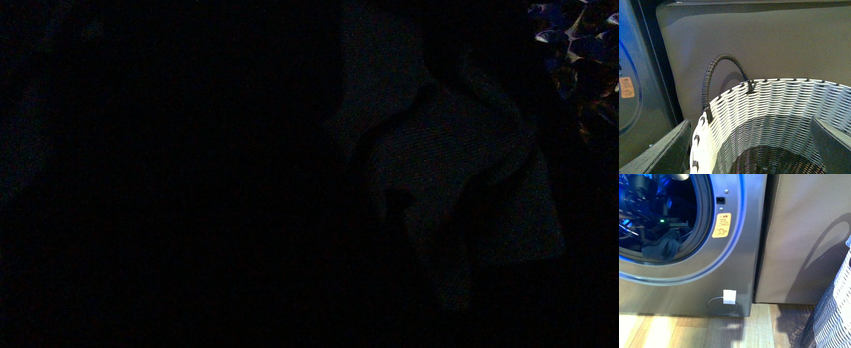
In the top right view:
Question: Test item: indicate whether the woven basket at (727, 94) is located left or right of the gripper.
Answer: I'm going with left.

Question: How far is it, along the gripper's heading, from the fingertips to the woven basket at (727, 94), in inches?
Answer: 7.1 inches along the approach axis.

